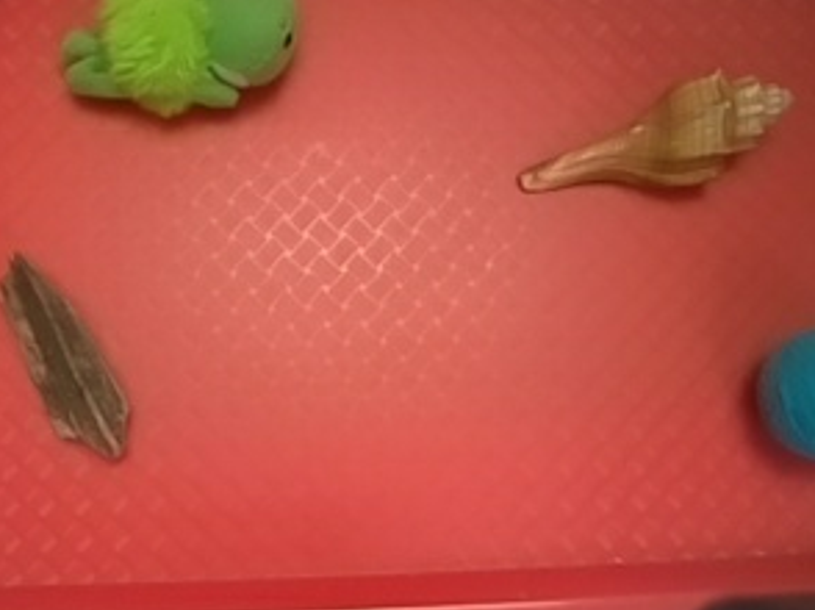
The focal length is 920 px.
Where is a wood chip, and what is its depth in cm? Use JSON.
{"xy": [65, 359], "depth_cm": 27.8}
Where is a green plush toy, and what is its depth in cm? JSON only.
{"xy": [184, 34], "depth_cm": 25.8}
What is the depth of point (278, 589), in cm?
27.7
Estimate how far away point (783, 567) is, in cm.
28.1
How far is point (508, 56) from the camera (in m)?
0.292
